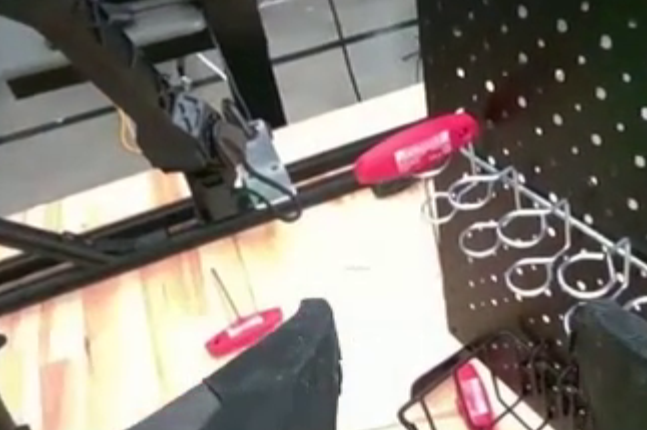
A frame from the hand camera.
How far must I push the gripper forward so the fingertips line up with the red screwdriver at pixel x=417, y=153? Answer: 26.2 cm
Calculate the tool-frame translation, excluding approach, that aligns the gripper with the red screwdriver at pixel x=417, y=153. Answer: 0.1 cm left, 4.1 cm down
